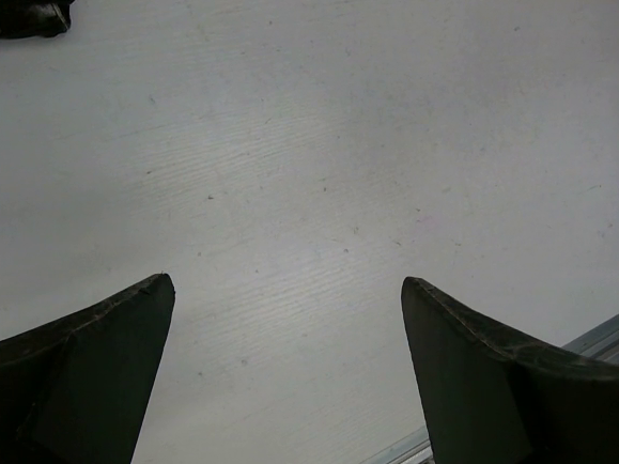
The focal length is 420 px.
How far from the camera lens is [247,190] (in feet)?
1.074

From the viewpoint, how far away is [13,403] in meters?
0.068

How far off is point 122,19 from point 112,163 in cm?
10.1

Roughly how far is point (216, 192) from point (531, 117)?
0.335 m

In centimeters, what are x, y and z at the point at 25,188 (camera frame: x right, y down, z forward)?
(-18.8, -2.9, 27.2)

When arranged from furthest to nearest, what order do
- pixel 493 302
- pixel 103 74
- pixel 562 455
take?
1. pixel 493 302
2. pixel 103 74
3. pixel 562 455

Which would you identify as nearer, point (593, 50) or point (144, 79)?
point (144, 79)

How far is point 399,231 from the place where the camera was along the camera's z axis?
1.245 ft

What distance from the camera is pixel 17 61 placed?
270 mm

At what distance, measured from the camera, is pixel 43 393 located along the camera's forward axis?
0.249 feet

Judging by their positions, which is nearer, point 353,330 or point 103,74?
point 103,74

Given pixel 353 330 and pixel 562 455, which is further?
pixel 353 330

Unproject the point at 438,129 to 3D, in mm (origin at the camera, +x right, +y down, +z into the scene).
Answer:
(121, -95, 394)

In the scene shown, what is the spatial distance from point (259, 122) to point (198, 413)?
0.755ft

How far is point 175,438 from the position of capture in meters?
0.311

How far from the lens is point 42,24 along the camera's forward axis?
0.262 meters

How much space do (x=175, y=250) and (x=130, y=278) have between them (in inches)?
1.45

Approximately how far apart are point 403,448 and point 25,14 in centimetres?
45.1

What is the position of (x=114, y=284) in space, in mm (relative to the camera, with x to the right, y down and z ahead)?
(-138, 37, 294)

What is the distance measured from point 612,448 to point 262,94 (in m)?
0.318

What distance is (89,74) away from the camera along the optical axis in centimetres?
28.5

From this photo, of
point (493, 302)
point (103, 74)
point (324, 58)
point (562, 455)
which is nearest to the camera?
point (562, 455)

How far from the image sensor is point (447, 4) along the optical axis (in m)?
0.394
